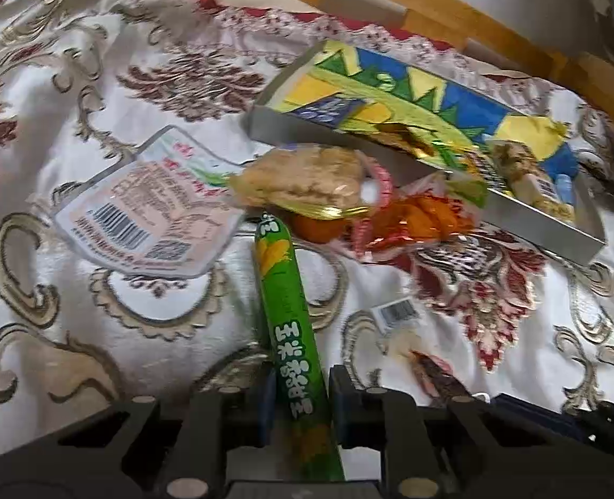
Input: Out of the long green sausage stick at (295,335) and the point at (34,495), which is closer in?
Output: Going with the point at (34,495).
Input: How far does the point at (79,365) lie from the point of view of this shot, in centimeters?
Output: Roughly 12.0cm.
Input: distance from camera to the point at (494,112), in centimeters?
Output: Close to 47.1cm.
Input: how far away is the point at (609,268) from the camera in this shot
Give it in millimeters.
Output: Somewhere near 345mm.
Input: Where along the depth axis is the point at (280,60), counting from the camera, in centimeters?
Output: About 48.7cm from the camera.
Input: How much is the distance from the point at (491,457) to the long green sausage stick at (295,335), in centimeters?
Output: About 9.2cm, straight-line.
